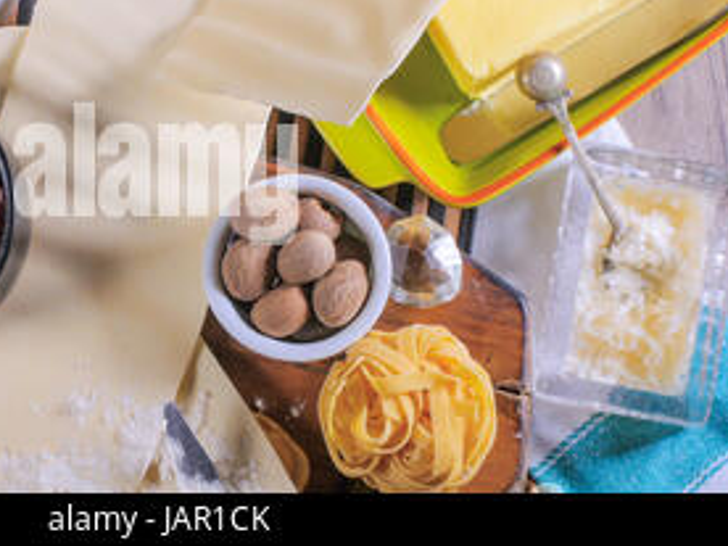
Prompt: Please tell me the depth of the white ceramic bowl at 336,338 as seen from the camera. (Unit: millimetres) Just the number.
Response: 542

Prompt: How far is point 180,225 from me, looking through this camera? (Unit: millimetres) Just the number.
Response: 592

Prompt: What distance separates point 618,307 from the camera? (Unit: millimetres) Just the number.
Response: 612

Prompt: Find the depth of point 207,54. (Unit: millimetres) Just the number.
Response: 561

